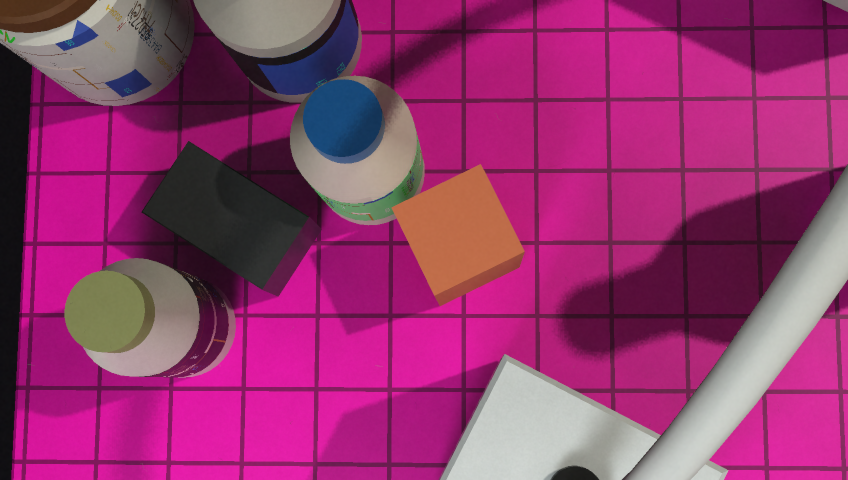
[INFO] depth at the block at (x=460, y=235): 0.458 m.
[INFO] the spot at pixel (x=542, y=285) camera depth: 0.517 m.
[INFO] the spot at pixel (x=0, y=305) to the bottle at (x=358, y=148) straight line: 0.855 m.
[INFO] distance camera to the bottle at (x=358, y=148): 0.419 m.
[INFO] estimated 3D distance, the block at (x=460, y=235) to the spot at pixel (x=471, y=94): 0.099 m.
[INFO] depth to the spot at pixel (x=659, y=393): 0.508 m.
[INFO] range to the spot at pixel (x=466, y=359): 0.514 m.
